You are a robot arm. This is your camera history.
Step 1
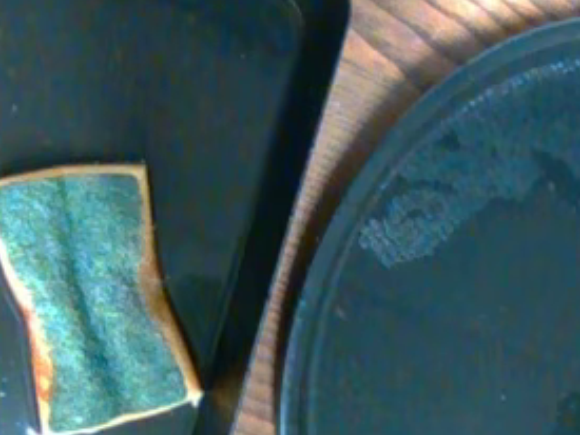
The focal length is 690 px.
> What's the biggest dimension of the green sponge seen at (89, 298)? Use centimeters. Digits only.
9
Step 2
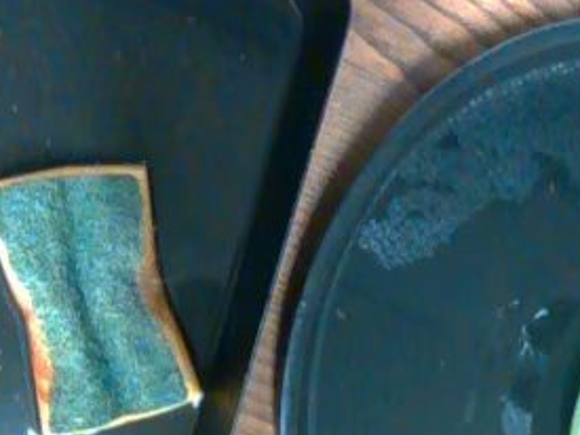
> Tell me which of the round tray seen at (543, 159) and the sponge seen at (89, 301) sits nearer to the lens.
sponge
